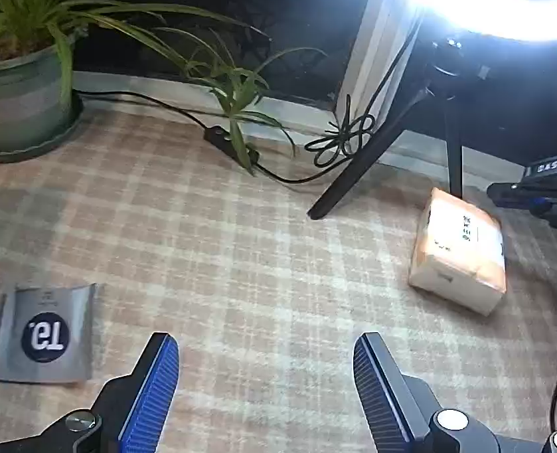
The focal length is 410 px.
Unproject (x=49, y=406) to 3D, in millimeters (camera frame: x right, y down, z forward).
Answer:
(-141, 111, 207)

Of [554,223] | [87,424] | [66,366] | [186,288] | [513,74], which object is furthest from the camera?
[513,74]

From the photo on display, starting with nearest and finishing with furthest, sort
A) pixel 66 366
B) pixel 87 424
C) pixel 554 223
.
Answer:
pixel 87 424 → pixel 66 366 → pixel 554 223

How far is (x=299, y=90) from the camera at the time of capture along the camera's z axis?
0.491m

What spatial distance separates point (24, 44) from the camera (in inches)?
12.54

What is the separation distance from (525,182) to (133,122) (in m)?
0.417

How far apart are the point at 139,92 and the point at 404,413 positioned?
1.577ft

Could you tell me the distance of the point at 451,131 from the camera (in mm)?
352

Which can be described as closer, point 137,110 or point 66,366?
point 66,366

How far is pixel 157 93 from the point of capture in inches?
18.44

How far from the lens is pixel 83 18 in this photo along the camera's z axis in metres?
0.318

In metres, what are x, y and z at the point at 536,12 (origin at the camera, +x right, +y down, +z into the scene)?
(0.208, -0.172, 0.248)

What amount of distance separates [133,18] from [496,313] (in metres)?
0.464

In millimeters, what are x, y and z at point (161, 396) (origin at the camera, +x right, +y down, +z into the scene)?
(-29, 43, 94)

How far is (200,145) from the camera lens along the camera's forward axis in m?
0.436

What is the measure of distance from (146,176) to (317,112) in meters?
0.233

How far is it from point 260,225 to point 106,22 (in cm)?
23.7

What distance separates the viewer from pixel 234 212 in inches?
14.53

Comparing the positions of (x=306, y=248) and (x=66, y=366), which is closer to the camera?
(x=66, y=366)

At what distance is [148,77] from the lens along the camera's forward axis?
0.474m

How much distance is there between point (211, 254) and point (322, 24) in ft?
0.964

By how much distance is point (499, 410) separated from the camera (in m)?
0.269

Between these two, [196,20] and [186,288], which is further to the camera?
[196,20]
